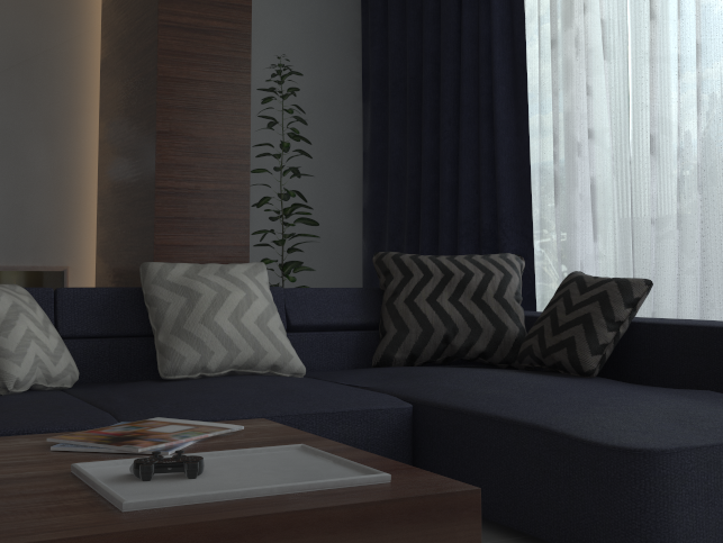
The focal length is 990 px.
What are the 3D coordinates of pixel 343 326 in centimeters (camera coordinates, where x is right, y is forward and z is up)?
(-7, 374, -20)

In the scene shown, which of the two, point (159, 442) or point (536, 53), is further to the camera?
point (536, 53)

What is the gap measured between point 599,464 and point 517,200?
2682mm

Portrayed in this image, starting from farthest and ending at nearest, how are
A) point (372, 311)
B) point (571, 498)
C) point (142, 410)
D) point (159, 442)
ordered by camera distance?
point (372, 311), point (142, 410), point (571, 498), point (159, 442)

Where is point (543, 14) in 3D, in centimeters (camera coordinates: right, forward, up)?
(87, 467, 123)

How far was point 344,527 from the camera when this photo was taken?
4.48 feet

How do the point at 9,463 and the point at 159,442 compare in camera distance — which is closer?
the point at 9,463

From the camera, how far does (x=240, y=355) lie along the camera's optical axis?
3.21m

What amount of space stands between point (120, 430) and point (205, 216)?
8.69 feet

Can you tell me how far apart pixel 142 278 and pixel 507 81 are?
2295 mm

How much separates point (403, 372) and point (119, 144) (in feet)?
7.50

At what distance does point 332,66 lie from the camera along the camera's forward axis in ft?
19.6

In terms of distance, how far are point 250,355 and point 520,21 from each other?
7.81ft

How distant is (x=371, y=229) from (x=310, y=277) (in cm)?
46

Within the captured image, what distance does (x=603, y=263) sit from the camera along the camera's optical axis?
4.31 metres

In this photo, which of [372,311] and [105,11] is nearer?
[372,311]

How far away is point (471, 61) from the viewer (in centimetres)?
505

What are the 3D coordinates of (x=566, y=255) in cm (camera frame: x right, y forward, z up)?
(93, 453, 7)

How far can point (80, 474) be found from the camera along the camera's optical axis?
1.53m

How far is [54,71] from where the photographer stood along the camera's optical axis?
17.4 feet

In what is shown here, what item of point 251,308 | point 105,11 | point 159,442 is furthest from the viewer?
point 105,11

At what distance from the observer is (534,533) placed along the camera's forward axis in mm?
2404

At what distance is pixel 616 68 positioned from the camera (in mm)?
4264
